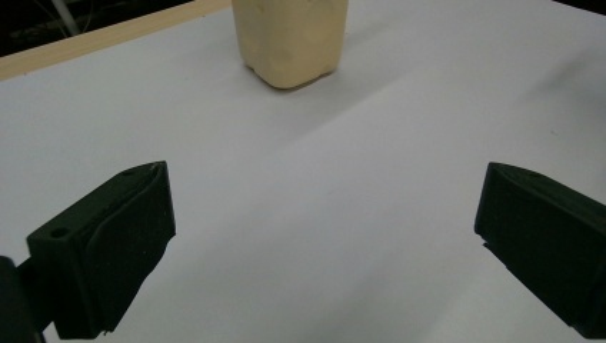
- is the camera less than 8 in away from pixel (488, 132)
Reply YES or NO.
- NO.
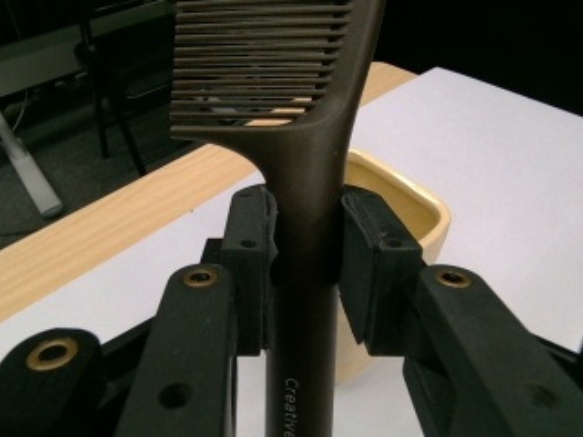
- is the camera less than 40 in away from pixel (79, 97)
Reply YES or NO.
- NO.
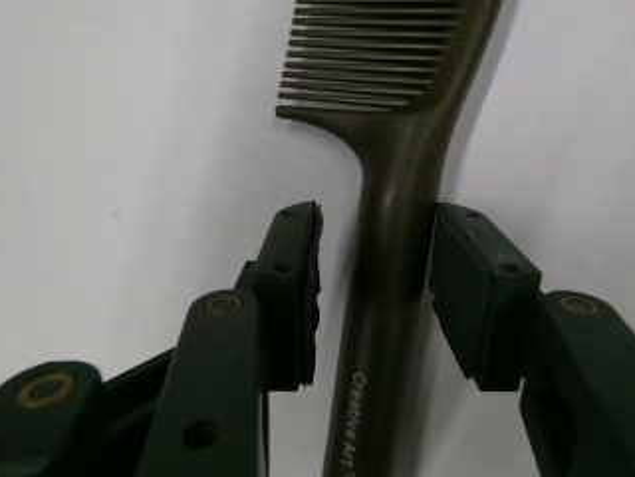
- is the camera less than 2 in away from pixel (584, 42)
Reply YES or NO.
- NO.
